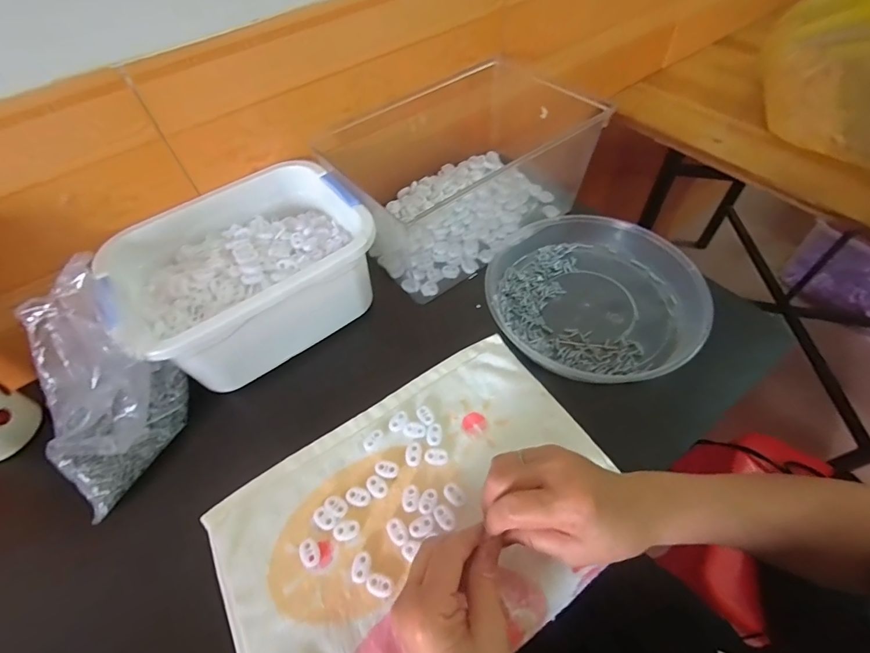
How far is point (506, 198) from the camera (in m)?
0.495
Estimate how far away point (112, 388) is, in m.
0.310
